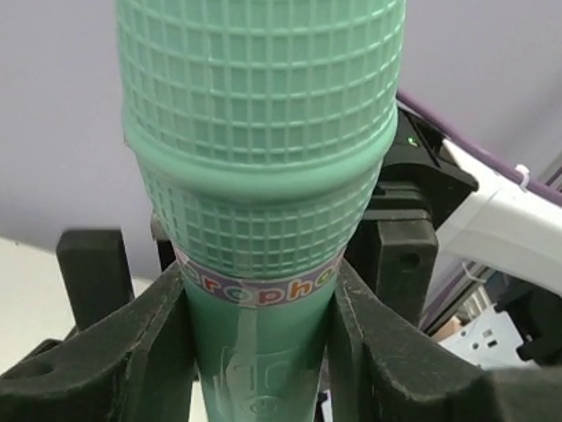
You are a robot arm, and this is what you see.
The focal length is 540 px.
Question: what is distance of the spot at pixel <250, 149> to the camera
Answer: The depth is 7.3 centimetres.

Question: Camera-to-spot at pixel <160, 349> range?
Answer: Around 9.5 centimetres.

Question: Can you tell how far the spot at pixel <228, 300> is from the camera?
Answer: Its depth is about 10.4 centimetres.

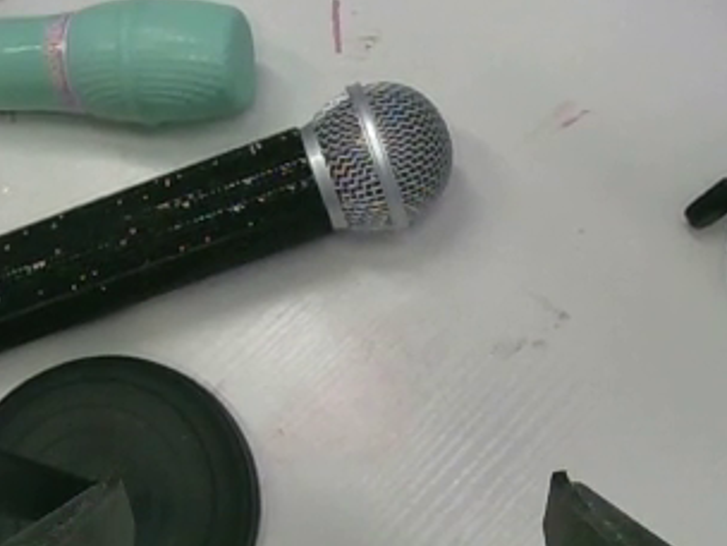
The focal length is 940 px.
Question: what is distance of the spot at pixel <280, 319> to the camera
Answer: The depth is 34.6 centimetres.

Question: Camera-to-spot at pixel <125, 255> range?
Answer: Around 32.2 centimetres.

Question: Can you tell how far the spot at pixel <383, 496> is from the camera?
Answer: Its depth is about 32.0 centimetres.

